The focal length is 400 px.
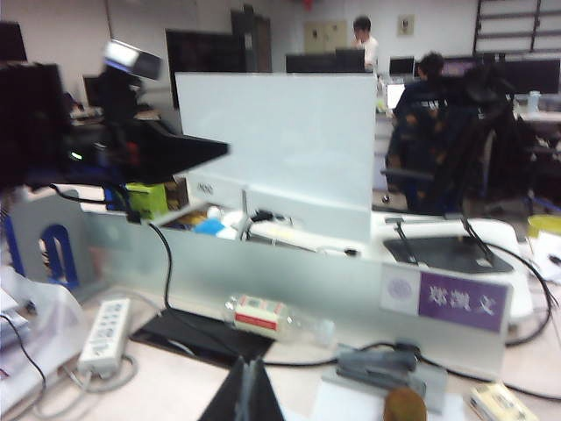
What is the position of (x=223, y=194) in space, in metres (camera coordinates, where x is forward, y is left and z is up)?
(1.000, 0.157, 0.037)

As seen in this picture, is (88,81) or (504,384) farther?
(88,81)

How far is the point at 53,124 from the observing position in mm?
367

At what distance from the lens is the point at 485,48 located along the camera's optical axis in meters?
6.010

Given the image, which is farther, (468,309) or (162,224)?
(162,224)

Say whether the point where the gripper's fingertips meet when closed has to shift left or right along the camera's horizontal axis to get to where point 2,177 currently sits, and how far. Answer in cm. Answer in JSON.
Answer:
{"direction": "left", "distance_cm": 23.5}

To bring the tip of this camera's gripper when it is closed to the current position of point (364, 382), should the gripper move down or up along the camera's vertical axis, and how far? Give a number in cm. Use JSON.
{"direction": "down", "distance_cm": 23.4}

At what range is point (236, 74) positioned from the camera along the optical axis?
0.849 metres

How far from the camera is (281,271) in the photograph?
745 millimetres

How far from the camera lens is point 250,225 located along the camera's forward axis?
2.890ft

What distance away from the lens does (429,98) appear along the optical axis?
3.158 meters

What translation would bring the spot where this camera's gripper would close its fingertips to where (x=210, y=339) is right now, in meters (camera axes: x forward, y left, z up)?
(0.628, 0.127, -0.200)

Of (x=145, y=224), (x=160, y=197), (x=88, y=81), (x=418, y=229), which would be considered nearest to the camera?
(x=145, y=224)

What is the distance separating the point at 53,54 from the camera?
3916 millimetres

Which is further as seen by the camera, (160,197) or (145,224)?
(160,197)

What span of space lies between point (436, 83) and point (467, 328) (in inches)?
111.80

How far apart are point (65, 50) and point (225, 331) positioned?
4318 millimetres

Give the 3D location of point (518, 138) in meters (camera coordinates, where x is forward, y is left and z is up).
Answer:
(3.176, -1.845, 0.563)

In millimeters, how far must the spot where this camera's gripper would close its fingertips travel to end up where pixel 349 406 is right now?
564

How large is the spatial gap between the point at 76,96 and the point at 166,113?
1.104 metres

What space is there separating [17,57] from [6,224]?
3.302 meters

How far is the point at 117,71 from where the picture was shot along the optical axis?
356 mm

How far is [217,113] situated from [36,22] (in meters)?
3.832

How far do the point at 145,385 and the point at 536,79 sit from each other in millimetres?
4352

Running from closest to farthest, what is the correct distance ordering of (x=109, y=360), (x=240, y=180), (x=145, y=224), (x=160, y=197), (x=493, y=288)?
(x=493, y=288), (x=109, y=360), (x=145, y=224), (x=240, y=180), (x=160, y=197)

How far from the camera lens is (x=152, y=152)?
0.374 metres

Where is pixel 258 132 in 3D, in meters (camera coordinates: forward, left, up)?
(0.865, 0.060, 0.166)
